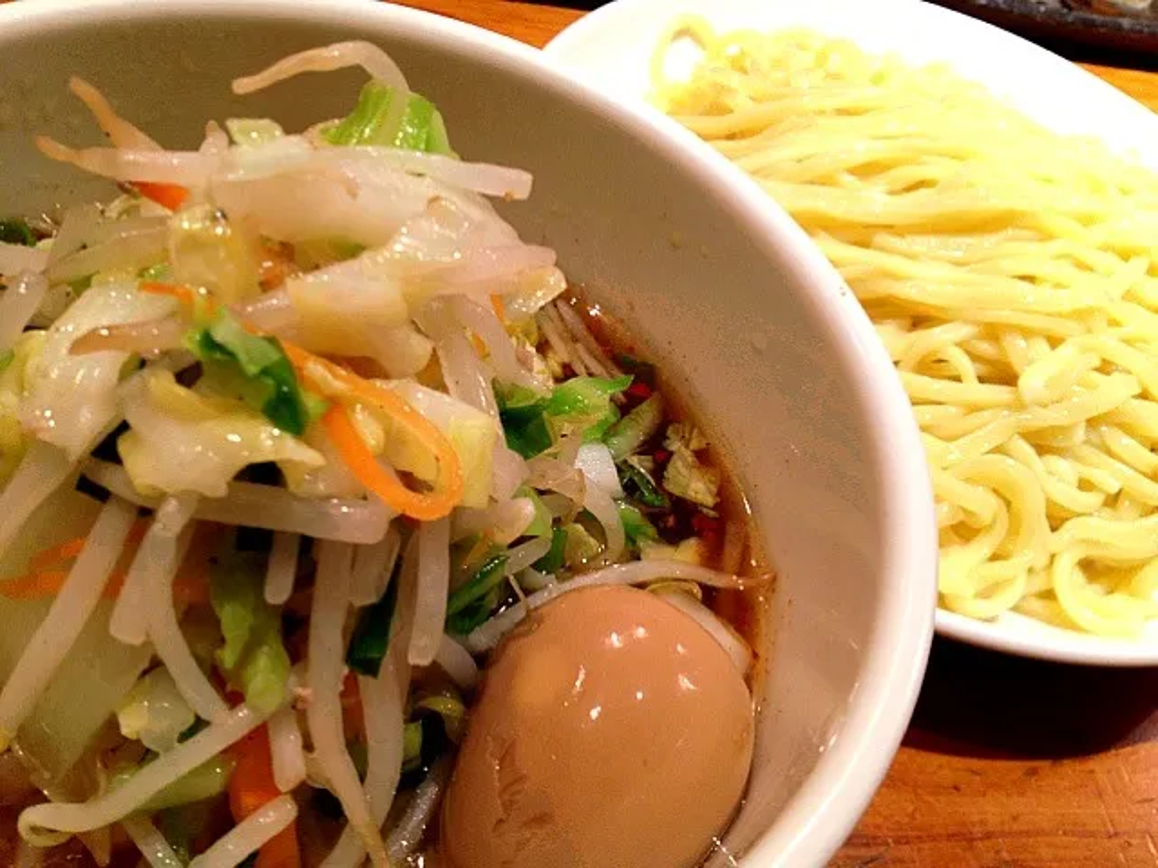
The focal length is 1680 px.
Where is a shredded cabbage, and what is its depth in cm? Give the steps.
Pixel: (196, 438)
Edge pixels: (129, 425), (322, 462)
Apparent size = √((322 − 129)² + (462 − 425)²) = 197 px
True size ≈ 2.6 cm
Depth = focal length × true size ÷ apparent size = 1680 × 2.6 ÷ 197 = 22.2 cm
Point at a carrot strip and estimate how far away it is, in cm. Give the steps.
Pixel: (355, 442)
Edge pixels: (145, 283), (456, 503)
Apparent size = √((456 − 145)² + (503 − 283)²) = 381 px
True size ≈ 5.2 cm
Depth = focal length × true size ÷ apparent size = 1680 × 5.2 ÷ 381 = 22.9 cm
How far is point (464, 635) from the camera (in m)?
0.271
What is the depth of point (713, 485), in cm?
32.3
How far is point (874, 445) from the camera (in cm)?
25.7
